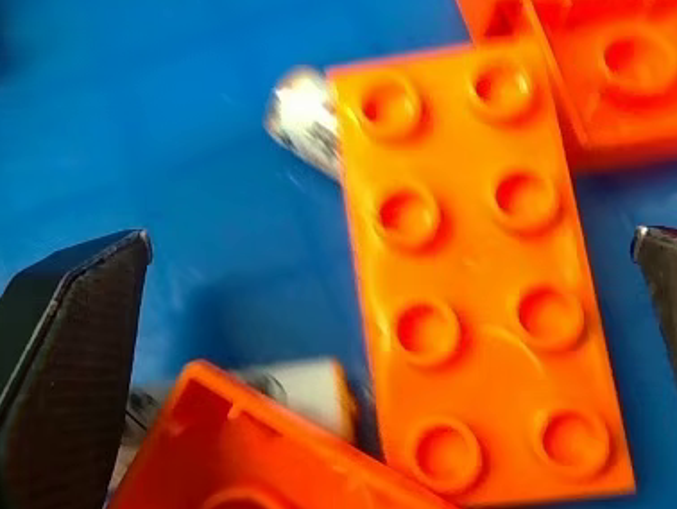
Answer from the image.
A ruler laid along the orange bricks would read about 2.5 in.
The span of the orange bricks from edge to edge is 1.2 in.
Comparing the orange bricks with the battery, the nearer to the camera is the orange bricks.
